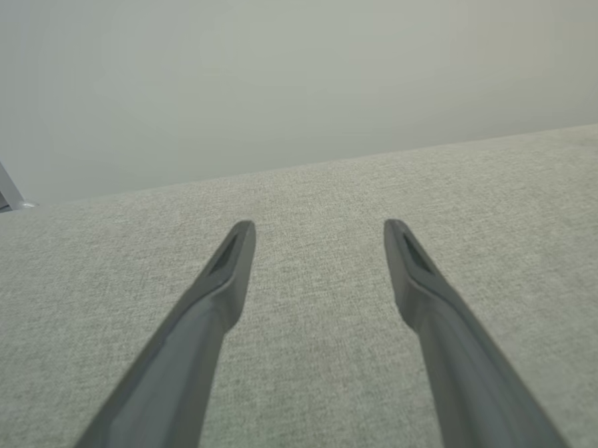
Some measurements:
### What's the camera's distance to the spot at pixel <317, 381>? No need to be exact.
Maybe 5 inches.

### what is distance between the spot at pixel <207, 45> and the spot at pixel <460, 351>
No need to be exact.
18 inches

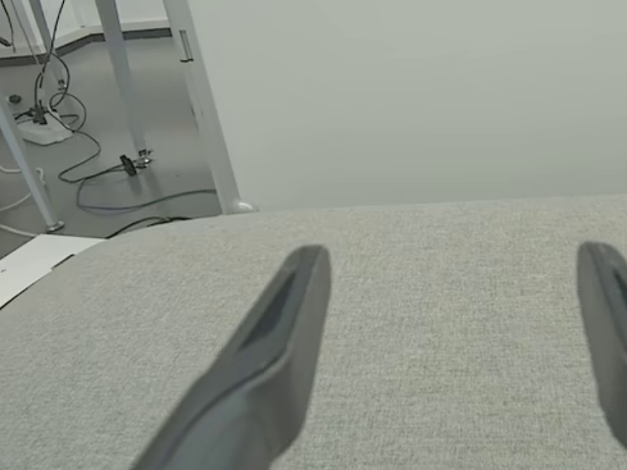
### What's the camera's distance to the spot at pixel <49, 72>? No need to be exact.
Maybe 109 inches.

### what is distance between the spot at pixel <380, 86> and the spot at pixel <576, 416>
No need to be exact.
19 inches

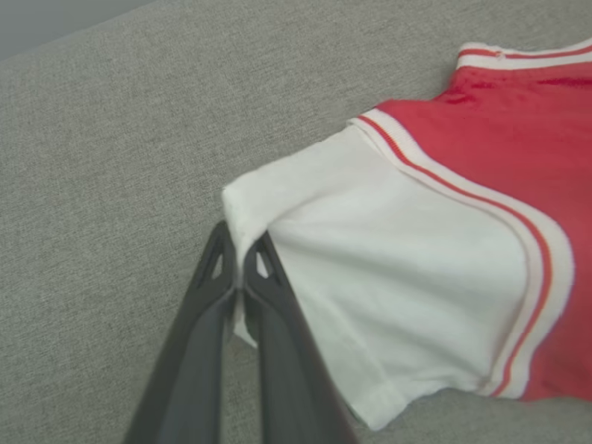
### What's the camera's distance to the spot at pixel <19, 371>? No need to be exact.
Maybe 6 inches.

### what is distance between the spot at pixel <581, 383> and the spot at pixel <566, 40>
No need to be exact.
7 inches

